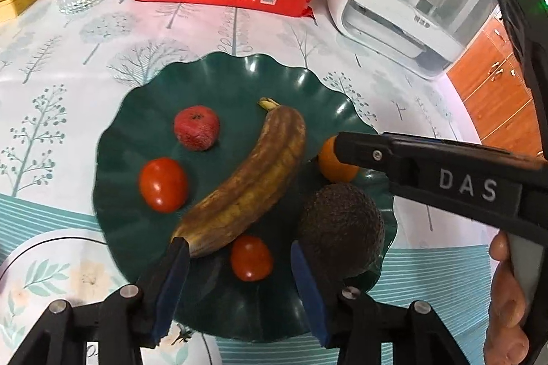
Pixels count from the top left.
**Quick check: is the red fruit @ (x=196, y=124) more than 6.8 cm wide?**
No.

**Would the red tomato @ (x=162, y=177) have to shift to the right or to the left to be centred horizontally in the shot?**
Right.

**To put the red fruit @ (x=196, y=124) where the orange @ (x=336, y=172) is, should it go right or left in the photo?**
Right.

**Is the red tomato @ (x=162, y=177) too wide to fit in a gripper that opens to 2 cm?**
Yes.

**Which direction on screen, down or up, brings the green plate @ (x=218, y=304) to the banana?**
Up.

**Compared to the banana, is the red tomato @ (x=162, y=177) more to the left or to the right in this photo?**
Left.

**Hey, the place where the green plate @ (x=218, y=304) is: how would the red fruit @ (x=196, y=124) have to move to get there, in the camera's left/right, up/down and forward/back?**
Right: 1.8 cm; down: 11.8 cm; back: 3.2 cm.

